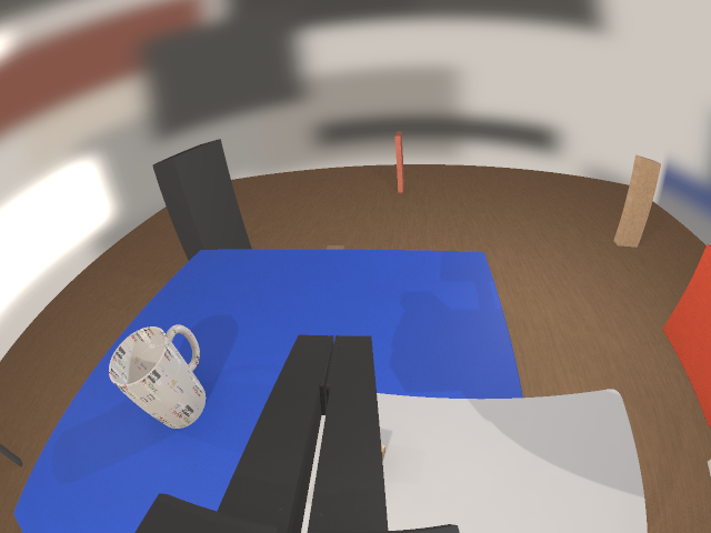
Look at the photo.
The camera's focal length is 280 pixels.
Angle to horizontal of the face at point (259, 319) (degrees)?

0 degrees.

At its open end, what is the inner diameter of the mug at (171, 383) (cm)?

7.6 centimeters.

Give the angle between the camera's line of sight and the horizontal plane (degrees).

34 degrees.

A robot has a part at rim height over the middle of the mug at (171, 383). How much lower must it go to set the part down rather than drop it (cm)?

8.7 centimeters.

